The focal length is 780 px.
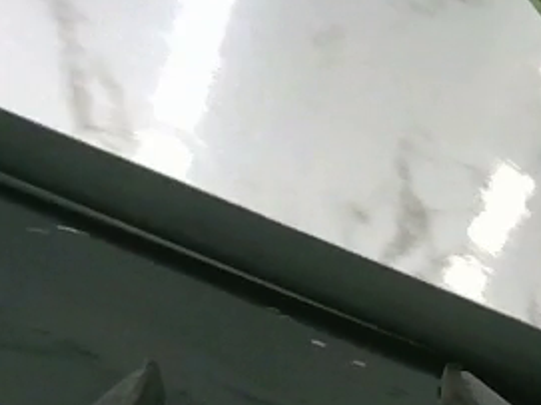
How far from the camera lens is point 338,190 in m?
0.322

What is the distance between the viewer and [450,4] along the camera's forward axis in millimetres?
289

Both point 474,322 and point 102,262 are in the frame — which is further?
point 102,262

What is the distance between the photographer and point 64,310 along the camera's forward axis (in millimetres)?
374

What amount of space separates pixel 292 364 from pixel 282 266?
4.7cm

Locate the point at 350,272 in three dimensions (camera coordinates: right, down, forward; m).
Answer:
(0.035, 0.030, 0.335)

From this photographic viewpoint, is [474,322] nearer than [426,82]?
No

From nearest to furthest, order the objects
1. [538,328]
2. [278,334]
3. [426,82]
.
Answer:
1. [426,82]
2. [538,328]
3. [278,334]

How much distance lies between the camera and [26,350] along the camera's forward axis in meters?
0.387

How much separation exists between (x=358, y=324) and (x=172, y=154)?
0.110 metres

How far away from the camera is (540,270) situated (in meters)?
0.312

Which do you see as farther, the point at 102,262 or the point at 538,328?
the point at 102,262

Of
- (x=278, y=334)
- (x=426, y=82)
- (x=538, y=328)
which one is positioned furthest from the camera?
(x=278, y=334)

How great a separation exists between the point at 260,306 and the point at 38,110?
0.128 meters

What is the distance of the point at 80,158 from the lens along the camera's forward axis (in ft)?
1.142

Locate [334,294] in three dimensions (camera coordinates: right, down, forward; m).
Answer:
(0.028, 0.041, 0.341)

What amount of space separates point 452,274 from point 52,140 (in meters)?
0.181

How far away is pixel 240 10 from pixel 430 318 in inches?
5.88

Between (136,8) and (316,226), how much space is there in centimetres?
11.3

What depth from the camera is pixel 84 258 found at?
0.362m

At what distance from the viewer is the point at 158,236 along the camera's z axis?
0.355m

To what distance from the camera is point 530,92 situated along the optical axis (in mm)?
291

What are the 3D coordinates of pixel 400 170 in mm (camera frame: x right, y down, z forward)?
(52, -12, 313)
